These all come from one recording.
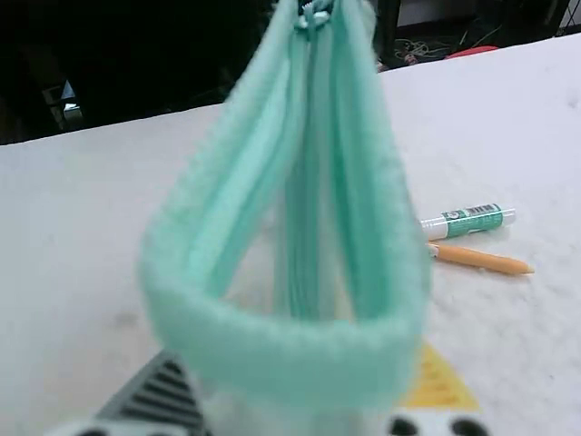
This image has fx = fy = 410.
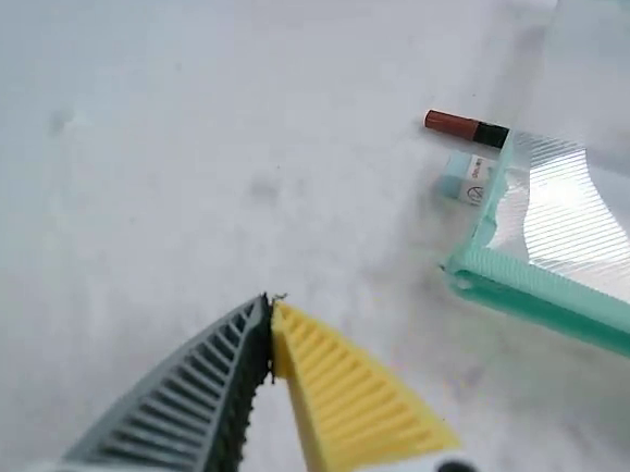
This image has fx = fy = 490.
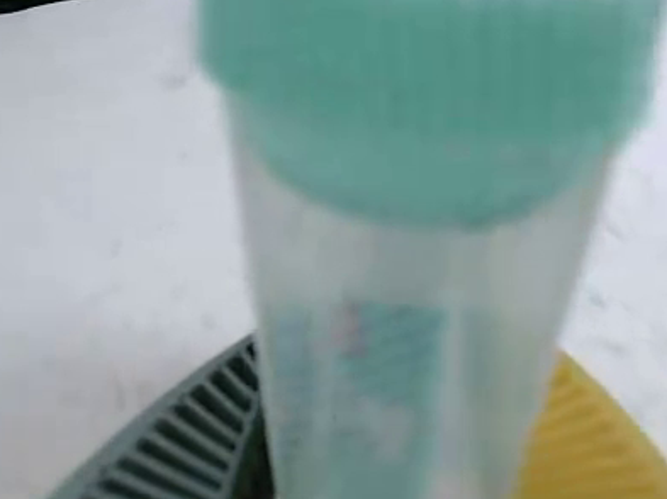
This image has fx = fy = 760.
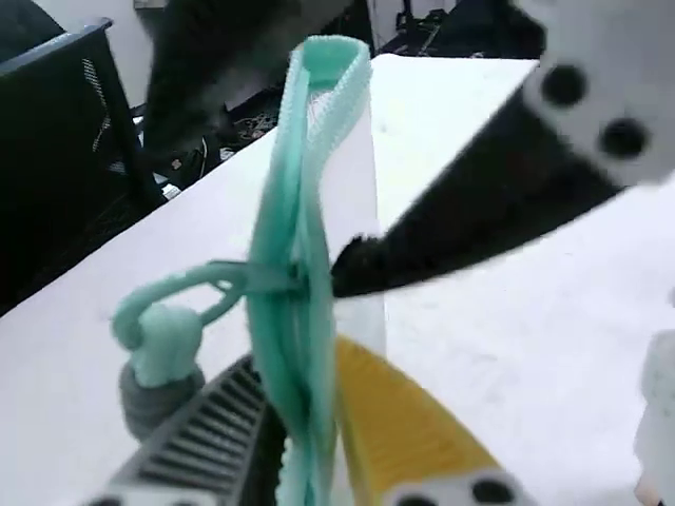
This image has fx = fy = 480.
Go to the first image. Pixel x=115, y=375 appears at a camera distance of 25.6 cm.
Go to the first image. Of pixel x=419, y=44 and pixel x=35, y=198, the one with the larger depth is pixel x=419, y=44.
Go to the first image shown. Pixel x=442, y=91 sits 49.8 cm from the camera.
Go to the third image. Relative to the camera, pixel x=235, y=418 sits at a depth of 10.7 cm.
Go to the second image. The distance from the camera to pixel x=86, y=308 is 21.8 cm.
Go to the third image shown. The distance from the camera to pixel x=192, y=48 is 43.0 cm.
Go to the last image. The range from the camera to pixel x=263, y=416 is 10.3 cm.
